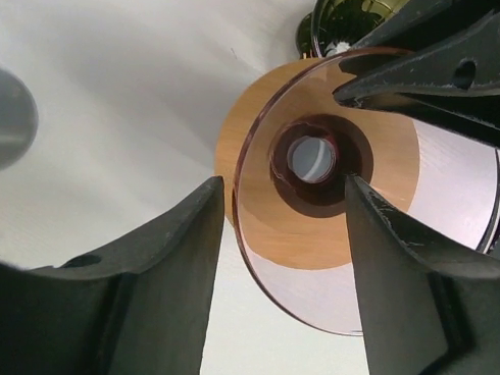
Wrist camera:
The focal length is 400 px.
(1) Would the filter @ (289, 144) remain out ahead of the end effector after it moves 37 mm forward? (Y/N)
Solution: Y.
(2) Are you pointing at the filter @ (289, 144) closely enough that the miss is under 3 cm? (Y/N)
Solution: N.
